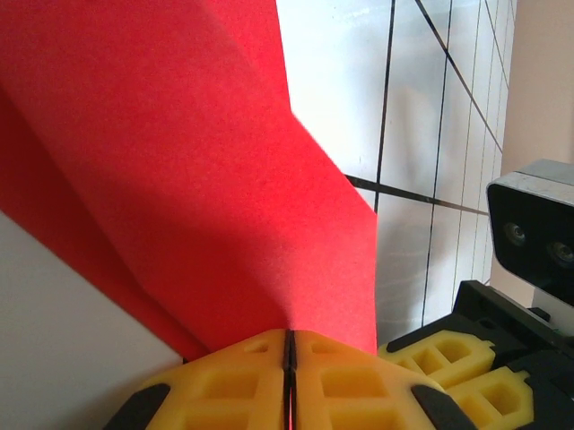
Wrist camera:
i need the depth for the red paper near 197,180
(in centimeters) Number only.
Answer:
7.3
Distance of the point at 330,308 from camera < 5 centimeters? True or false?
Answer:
False
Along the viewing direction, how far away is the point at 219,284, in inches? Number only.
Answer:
3.2
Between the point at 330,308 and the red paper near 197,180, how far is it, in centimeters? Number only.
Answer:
5.8
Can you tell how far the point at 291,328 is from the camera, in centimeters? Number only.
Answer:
9.6
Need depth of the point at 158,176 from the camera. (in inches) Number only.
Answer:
2.7
